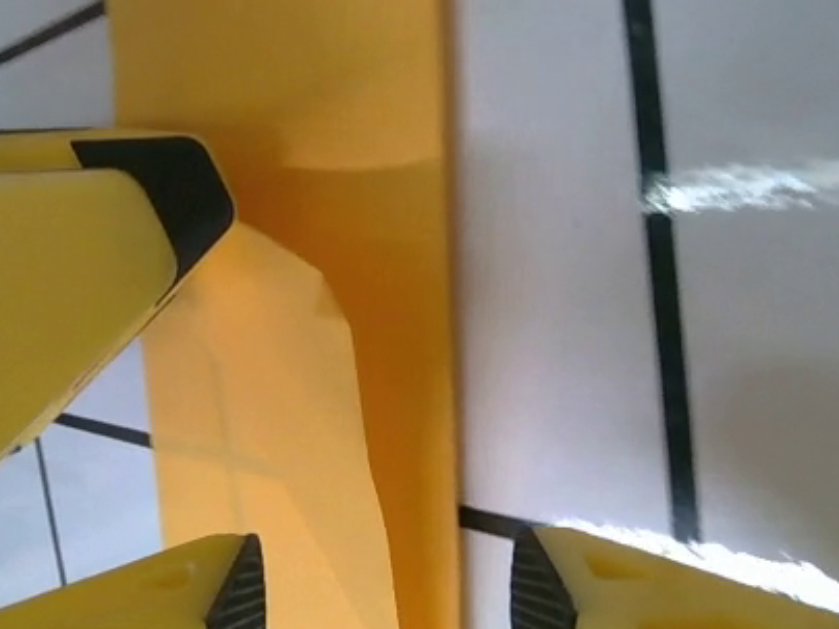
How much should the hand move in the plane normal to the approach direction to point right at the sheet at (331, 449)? 10 millimeters left / 25 millimeters down
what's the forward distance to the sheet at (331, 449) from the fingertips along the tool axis roughly 53 millimeters
